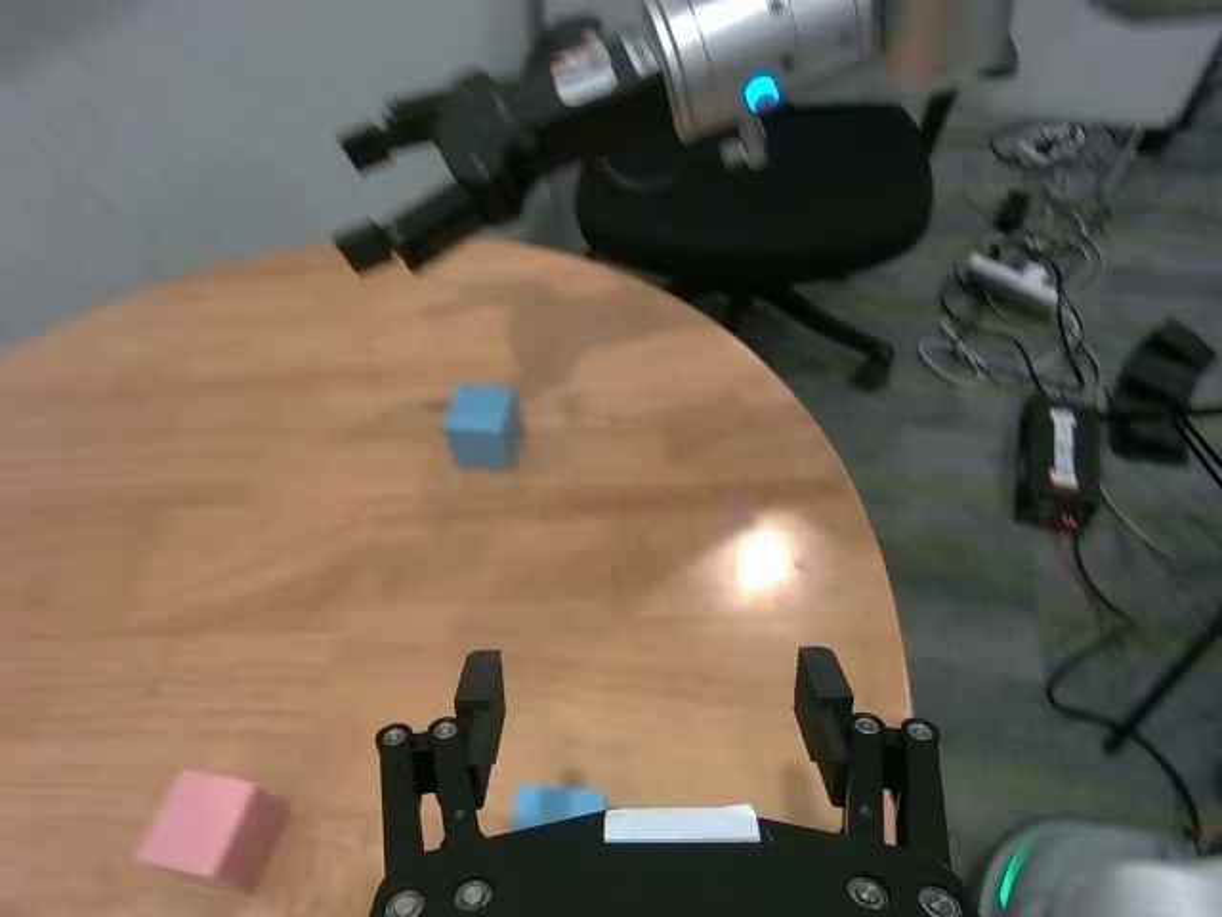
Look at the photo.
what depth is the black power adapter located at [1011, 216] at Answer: 167.3 centimetres
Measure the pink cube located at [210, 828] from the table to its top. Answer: 3.1 centimetres
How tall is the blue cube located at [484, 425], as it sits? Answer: 3.1 centimetres
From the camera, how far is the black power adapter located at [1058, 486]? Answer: 114.7 centimetres
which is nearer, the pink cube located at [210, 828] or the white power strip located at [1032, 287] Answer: the pink cube
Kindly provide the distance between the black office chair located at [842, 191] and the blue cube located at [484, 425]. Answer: 90.5 centimetres
